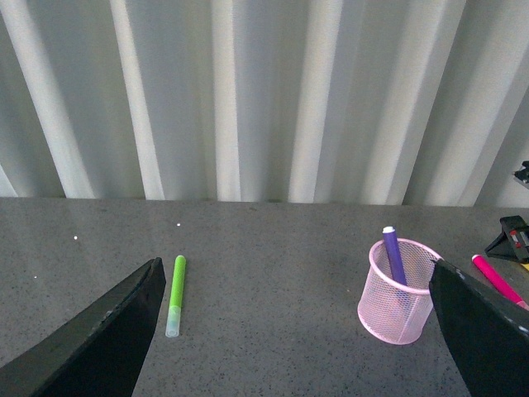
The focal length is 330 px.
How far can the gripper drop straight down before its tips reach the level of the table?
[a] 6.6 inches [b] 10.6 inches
b
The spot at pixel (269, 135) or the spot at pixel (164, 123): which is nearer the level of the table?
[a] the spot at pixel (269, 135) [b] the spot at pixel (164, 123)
a
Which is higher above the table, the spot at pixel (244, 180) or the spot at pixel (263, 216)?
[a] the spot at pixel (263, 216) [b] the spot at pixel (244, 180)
b
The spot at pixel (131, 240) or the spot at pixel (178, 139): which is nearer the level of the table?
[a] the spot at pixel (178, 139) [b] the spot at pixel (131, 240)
b
